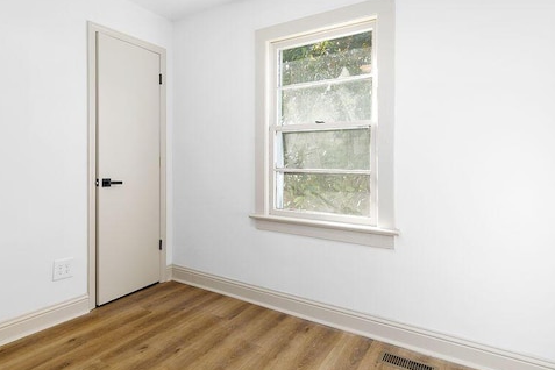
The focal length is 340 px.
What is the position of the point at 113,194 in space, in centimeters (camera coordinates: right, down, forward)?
(-139, 8, 275)

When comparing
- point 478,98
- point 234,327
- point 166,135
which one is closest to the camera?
point 478,98

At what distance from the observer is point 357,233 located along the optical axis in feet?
8.02

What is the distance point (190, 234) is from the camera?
3260 mm

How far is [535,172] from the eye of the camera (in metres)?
1.99

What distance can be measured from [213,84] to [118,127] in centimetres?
92

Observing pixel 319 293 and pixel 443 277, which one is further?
pixel 319 293

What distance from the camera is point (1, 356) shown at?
195 cm

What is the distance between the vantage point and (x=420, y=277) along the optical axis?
2294 millimetres

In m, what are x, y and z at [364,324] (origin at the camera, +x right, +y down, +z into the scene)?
(0.58, 0.94, 2.46)

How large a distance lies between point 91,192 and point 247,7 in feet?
6.55

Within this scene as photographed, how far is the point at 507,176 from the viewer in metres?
2.05

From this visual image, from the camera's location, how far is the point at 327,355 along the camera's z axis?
2.19 meters

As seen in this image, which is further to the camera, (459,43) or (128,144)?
(128,144)

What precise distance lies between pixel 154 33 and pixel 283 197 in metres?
1.95

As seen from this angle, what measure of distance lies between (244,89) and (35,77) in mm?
1557

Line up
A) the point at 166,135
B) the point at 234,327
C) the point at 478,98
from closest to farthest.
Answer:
1. the point at 478,98
2. the point at 234,327
3. the point at 166,135

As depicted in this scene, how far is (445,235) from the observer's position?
7.27 feet

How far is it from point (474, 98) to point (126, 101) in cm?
255

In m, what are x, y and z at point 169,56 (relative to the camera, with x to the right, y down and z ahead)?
(-1.08, -1.27, 3.23)

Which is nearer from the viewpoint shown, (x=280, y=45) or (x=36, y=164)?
(x=36, y=164)

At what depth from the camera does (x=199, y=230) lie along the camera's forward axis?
3.20 metres

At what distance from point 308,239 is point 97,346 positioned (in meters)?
1.61
